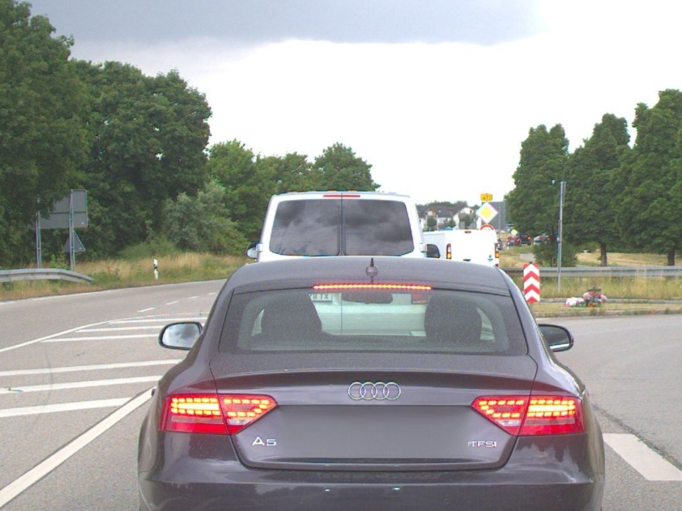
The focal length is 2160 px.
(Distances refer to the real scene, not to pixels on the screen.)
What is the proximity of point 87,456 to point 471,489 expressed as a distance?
7314mm

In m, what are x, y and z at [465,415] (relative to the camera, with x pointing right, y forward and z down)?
(0.44, 7.61, 0.56)

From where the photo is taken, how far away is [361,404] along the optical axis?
766cm

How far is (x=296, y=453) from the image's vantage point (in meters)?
7.65

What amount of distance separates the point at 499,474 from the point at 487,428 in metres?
0.17

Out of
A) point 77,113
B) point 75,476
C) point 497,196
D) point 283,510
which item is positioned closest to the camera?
point 283,510

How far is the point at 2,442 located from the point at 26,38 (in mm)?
53848

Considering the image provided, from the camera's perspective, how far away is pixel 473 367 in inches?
306

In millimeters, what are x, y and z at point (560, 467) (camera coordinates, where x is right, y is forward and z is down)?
(784, 7664, 752)

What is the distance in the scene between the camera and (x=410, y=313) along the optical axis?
7.82 meters

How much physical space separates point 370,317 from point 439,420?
552mm

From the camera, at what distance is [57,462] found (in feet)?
46.5

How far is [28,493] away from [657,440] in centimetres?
526

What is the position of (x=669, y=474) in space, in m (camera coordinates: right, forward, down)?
(2.07, 13.53, 1.37)

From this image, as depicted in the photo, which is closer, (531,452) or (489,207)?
(531,452)

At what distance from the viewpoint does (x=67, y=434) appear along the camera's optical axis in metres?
16.2

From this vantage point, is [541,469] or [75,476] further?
[75,476]

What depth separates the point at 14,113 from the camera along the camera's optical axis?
66.2 metres

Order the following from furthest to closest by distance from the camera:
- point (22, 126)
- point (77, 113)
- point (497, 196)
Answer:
point (497, 196), point (77, 113), point (22, 126)

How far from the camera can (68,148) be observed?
69719mm

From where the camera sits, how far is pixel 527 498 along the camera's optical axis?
7586 millimetres

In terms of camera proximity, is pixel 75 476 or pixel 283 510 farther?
pixel 75 476

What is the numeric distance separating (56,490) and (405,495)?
5534 millimetres
